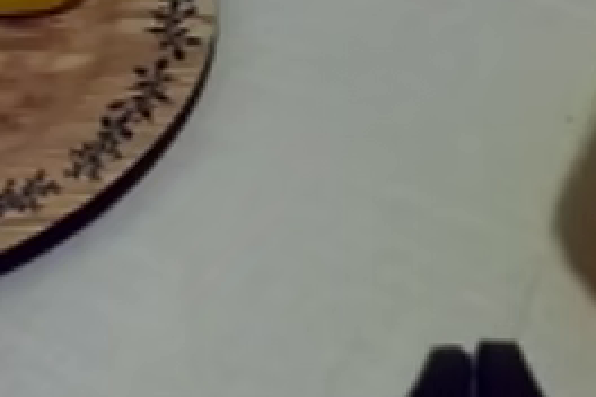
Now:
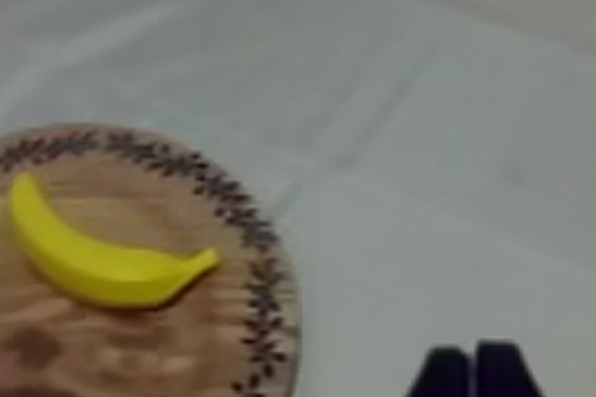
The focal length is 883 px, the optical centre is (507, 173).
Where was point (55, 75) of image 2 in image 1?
out of view
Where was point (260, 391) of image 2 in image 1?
[168, 72]
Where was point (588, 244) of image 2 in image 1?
out of view
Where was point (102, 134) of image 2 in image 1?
out of view
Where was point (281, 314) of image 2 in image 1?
[195, 4]
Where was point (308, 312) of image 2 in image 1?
[226, 10]
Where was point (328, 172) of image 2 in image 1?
out of view
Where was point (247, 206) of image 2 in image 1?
out of view
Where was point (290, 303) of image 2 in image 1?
out of view
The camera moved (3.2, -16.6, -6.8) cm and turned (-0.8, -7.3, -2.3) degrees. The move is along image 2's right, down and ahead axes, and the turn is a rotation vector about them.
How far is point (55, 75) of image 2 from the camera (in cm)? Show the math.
Match in image 1: out of view, so can't triangulate
Depth by eye ≈ 56.8 cm
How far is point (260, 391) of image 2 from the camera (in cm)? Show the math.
Match in image 1: (168, 72)
Lens distortion: too large to triangulate
Depth by eye ≈ 43.4 cm
